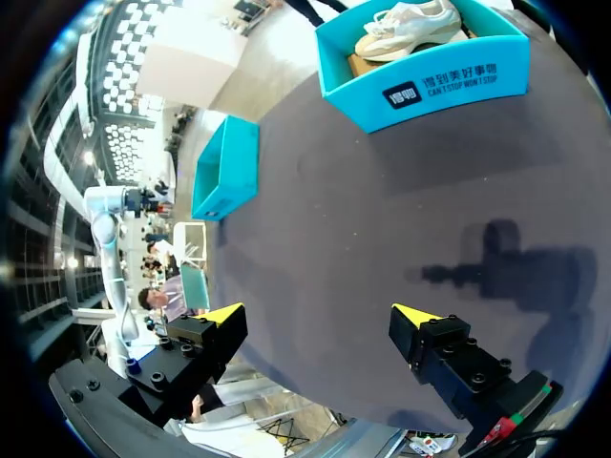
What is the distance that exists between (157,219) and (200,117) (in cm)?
416.2

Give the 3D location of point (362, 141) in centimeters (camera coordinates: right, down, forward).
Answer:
(9.0, -19.2, 37.8)

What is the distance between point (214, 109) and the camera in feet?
14.00

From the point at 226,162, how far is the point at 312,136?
28.2cm

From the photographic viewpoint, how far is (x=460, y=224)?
253 millimetres

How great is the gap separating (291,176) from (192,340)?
0.49 meters

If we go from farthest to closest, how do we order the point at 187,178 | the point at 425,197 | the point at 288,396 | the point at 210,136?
1. the point at 187,178
2. the point at 210,136
3. the point at 288,396
4. the point at 425,197

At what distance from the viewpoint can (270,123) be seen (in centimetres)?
61.7

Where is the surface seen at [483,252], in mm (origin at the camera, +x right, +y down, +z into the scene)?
(247, 27, 226)

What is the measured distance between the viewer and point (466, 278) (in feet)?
0.79

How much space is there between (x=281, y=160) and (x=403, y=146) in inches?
14.10

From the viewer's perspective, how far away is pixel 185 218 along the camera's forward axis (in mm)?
4668

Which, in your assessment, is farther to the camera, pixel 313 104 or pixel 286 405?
pixel 286 405

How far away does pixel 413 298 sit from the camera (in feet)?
0.98

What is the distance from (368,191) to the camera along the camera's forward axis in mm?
367

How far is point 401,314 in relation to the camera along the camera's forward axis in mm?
101

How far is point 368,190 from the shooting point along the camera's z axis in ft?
1.21

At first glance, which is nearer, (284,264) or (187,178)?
(284,264)

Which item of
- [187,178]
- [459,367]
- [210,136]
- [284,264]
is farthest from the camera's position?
[187,178]

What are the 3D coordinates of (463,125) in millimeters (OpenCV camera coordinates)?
(247, -186, 238)

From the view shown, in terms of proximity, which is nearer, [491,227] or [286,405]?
[491,227]

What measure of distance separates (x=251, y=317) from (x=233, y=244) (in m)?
0.29

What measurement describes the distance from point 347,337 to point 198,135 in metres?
6.58
